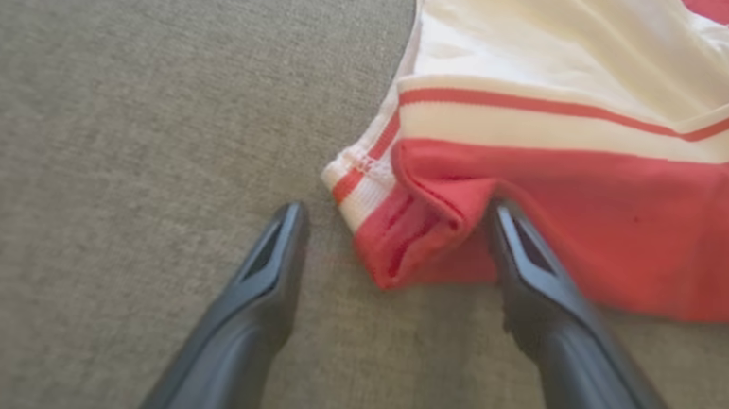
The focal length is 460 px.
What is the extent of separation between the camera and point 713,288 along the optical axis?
0.121m

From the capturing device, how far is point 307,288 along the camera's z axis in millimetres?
99

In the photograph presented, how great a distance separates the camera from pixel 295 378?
92 mm

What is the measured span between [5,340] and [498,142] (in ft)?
0.328

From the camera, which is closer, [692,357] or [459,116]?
[459,116]

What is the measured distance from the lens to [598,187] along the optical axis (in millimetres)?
108

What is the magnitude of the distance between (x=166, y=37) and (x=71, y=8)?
2.2cm

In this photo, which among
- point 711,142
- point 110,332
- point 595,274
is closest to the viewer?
point 110,332

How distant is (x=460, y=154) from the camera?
100mm

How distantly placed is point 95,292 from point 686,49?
194 mm

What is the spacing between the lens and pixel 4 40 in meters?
0.099

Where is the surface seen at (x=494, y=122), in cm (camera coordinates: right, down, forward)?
(3.0, -1.9, 10.4)

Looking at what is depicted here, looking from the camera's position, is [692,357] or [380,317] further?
[692,357]

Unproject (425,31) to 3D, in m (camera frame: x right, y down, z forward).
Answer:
(0.018, -0.052, 0.134)

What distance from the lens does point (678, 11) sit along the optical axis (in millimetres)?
160

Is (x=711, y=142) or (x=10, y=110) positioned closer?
(x=10, y=110)

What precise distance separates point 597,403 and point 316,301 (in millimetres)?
56

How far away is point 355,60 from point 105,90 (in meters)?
0.062

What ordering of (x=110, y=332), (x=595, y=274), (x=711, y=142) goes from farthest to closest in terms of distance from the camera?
(x=711, y=142)
(x=595, y=274)
(x=110, y=332)

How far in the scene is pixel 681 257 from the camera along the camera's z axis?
11.5 centimetres

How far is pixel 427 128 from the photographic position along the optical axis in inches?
3.95

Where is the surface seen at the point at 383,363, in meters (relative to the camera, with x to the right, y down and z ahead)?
(0.004, 0.033, 0.098)

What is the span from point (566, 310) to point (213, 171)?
0.075 m
